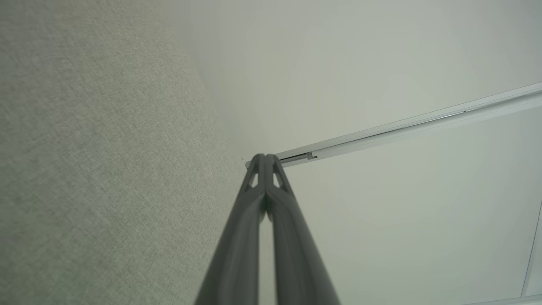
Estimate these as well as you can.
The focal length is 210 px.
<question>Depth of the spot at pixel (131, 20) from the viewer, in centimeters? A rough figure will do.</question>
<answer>24 cm</answer>
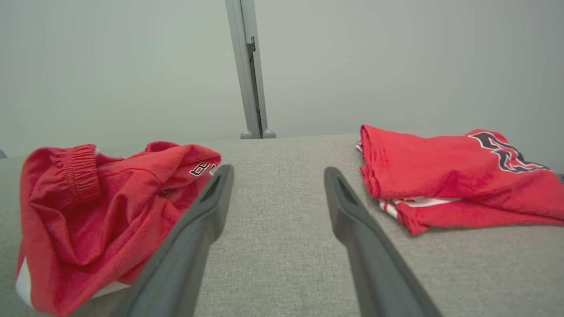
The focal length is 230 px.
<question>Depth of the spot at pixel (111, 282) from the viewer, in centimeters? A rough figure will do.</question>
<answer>16 cm</answer>
